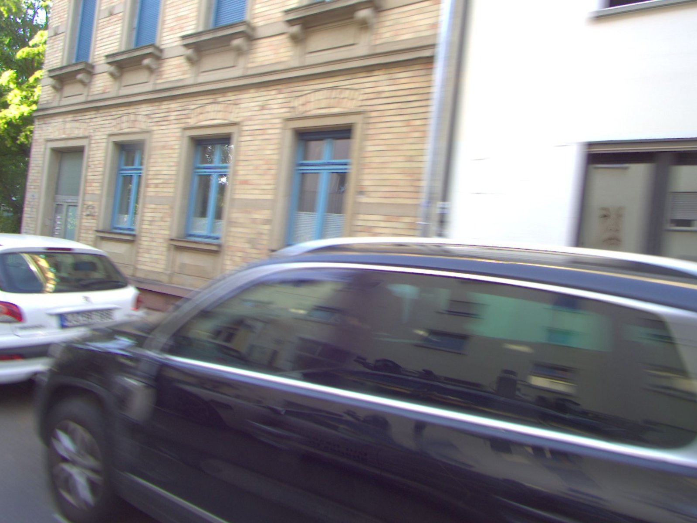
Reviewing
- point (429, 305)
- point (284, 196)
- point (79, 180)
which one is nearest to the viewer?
point (429, 305)

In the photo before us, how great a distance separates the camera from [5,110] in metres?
13.7

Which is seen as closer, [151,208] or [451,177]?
[451,177]

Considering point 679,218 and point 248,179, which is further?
point 679,218

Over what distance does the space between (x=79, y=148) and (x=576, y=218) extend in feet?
32.9

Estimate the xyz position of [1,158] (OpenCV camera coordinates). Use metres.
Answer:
(-14.48, -4.13, 17.64)

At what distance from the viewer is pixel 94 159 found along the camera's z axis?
9113 mm

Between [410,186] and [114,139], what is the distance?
6.67 m

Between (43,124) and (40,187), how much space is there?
58.9 inches

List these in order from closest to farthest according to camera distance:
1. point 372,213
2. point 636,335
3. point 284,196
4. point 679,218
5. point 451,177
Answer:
point 636,335, point 451,177, point 372,213, point 284,196, point 679,218

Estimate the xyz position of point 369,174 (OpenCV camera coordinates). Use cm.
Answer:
(27, -113, 581)

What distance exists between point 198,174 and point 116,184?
2448 mm

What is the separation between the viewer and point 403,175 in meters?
5.58

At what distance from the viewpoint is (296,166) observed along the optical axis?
22.0 ft

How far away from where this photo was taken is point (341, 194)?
9.75 metres

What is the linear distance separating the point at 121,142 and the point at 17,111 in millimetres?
6491

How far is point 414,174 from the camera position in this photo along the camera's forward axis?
5549 mm

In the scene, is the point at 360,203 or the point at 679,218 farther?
the point at 679,218

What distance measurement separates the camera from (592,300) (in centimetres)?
132

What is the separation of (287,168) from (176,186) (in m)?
2.52

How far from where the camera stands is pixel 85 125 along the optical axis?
9.37 metres

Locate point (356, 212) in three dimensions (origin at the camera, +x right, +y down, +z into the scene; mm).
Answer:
(106, -647, 5872)

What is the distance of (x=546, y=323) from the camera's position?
1.34 metres
